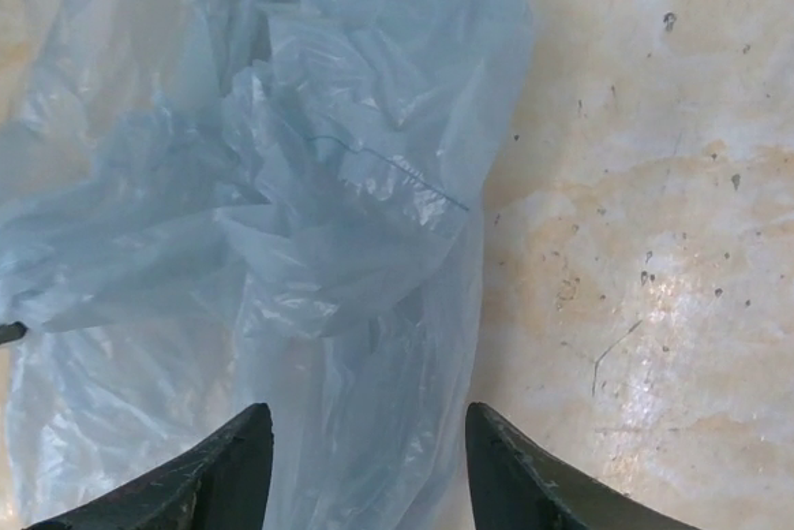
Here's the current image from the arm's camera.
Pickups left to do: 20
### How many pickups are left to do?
20 pickups

### How far is the bag at pixel (284, 246) in front of your fingers, counting only the gripper's forward direction? Round it.
3 inches

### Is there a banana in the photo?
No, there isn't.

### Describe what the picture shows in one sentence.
A crumpled, see-through bluish plastic bag or sheet lies on a shiny, speckled tan surface, with two dark gripper fingers at the bottom of the view.

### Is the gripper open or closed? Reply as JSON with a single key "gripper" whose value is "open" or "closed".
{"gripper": "open"}

